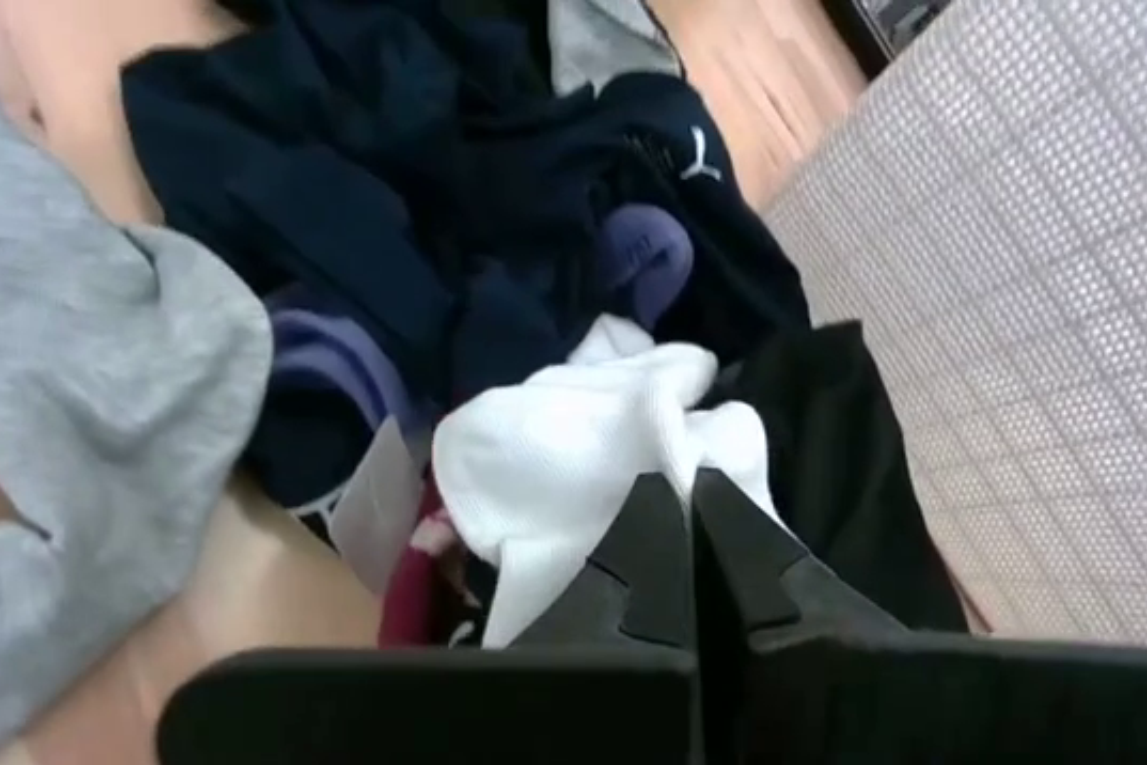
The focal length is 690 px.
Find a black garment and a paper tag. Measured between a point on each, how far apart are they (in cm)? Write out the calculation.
Black garment: at (359, 150), depth ≈ 19.8 cm
Paper tag: at (374, 522), depth ≈ 18.0 cm
Offset across the image ≈ 10.4 cm
Depth offset = 19.8 - 18.0 = 1.8 cm
Straight-line distance = sqrt(offset across the image^2 + depth offset^2) = sqrt(10.4^2 + 1.8^2) = 10.6 cm
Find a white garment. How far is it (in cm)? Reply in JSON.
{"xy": [550, 441], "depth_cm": 12.5}
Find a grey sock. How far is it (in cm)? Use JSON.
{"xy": [112, 342], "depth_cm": 16.7}
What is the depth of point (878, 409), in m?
0.209
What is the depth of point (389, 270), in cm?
18.7
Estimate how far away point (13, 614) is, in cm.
13.0
